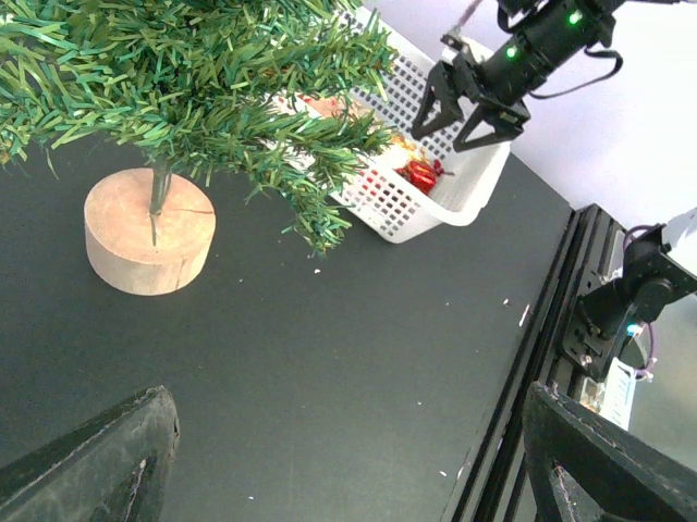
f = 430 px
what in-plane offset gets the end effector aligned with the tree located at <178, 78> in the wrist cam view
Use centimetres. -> left: 9.3cm, up: 6.3cm
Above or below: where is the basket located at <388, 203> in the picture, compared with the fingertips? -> above
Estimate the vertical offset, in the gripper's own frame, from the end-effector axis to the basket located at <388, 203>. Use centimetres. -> down: 6.7cm
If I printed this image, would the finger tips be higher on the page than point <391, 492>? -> yes
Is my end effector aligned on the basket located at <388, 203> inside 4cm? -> no
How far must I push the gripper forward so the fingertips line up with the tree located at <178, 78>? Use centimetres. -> 16.7cm
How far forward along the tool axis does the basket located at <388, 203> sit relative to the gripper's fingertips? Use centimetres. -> 36.5cm
